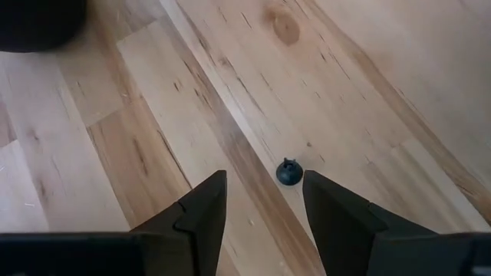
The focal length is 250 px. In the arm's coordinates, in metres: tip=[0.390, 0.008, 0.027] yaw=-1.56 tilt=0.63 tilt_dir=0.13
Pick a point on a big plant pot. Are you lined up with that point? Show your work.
Big plant pot: pixel (40, 22)
Spot straight below the gripper: (270, 190)
Gap right in the picture ~ -0.140 m
Gap up in the picture ~ 0.102 m
Picture right, in the arm's axes = (cos(yaw), sin(yaw)) = (cos(-1.56), sin(-1.56)) = (0.011, -1.000)
Picture up, in the arm's axes = (-sin(yaw), cos(yaw)) = (1.000, 0.011)
Move = gap right * picture right + gap up * picture up = -0.140 * (0.011, -1.000) + 0.102 * (1.000, 0.011) = (0.100, 0.141) m
Target = tip + move = (0.390, 0.008) + (0.100, 0.141) = (0.490, 0.149) m
Length of the move = sqrt(0.100**2 + 0.141**2) = 0.173 m
Lined up (within 0.02 m)? 0.173 >= 0.02, so no
